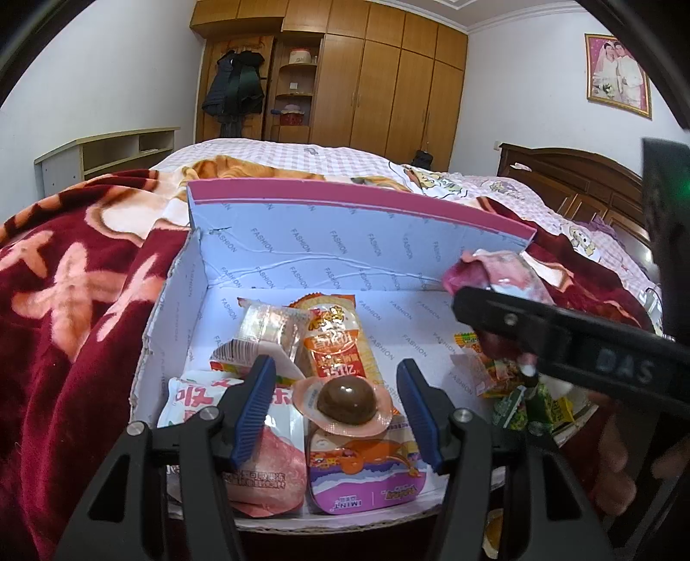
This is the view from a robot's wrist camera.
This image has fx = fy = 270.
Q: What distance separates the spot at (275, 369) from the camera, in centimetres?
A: 11.7cm
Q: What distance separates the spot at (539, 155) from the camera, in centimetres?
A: 127.5cm
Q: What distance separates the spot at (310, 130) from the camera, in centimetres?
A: 230.6cm
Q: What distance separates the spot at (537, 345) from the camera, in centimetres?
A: 6.5cm
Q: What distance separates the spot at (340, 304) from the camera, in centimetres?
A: 17.0cm
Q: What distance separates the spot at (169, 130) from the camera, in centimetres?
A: 139.5cm
